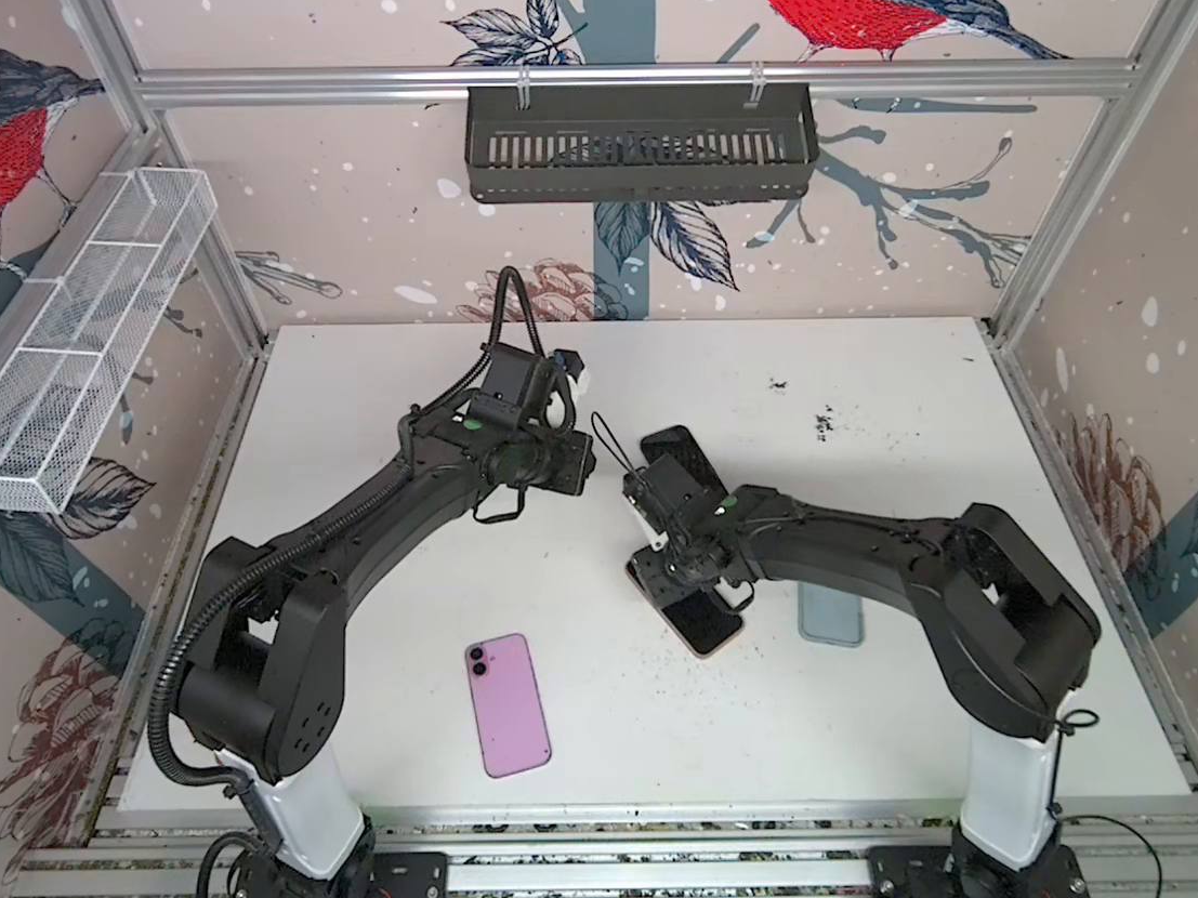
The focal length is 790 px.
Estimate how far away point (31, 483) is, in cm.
64.0
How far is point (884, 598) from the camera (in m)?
0.557
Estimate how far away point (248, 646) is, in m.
0.502
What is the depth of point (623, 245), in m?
1.172
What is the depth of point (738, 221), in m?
1.139
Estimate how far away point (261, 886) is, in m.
0.751
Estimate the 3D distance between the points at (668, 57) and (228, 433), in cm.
82.1
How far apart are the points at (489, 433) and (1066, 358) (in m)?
0.894
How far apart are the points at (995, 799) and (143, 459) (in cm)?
99.1
